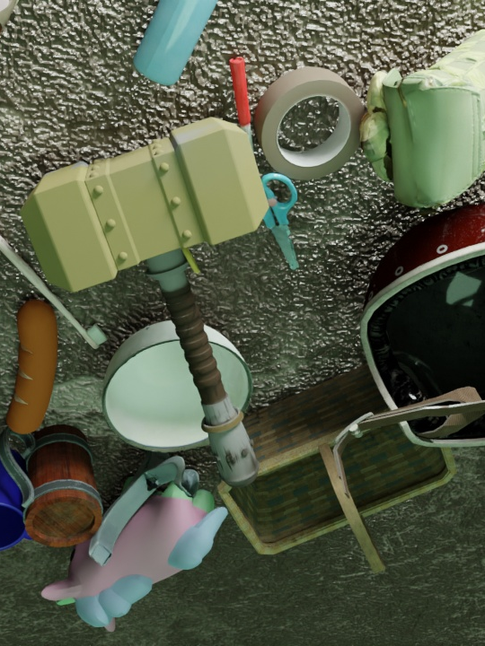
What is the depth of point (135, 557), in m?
0.880
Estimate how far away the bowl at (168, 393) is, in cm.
85.1
